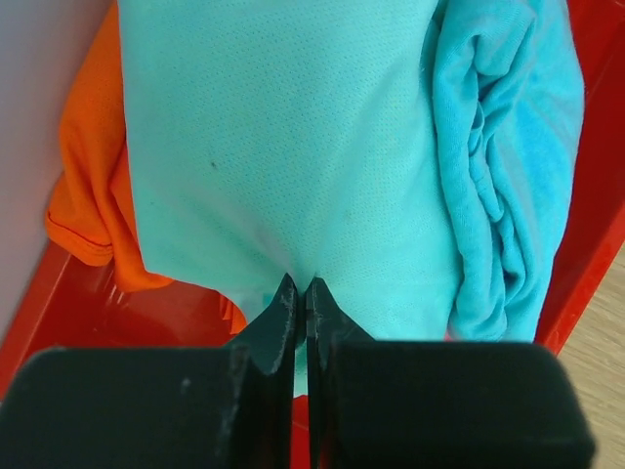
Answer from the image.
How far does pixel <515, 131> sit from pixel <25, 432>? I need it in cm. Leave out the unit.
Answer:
21.6
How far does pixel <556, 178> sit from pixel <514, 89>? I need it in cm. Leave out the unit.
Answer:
8.3
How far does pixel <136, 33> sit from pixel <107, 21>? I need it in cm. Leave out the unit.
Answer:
4.3
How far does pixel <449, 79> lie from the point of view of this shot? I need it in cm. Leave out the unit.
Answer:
13.3
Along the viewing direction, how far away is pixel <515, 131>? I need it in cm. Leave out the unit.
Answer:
19.2
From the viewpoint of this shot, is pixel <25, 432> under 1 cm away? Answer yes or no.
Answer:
no
